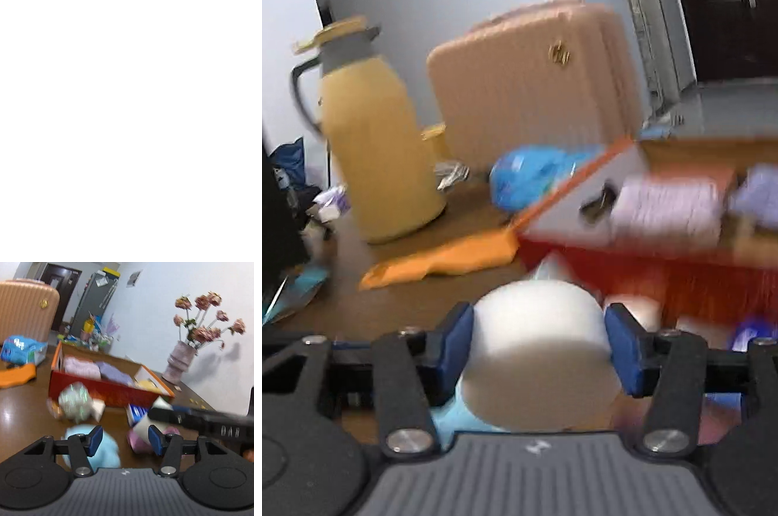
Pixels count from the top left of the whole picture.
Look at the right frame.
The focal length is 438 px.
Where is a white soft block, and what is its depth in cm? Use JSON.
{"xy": [542, 350], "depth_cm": 11.5}
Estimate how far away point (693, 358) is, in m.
0.084
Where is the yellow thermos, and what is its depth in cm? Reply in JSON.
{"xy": [381, 151], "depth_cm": 56.5}
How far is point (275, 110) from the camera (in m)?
2.354
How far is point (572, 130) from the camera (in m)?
0.595
